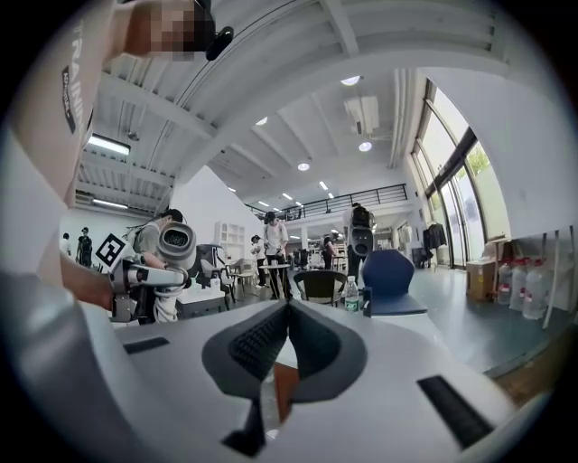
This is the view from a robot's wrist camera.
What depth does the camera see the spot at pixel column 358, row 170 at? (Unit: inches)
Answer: 247.7 inches
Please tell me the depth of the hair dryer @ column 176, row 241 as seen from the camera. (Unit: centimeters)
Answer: 20.6 centimeters
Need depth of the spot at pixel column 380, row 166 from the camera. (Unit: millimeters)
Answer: 5769 millimeters
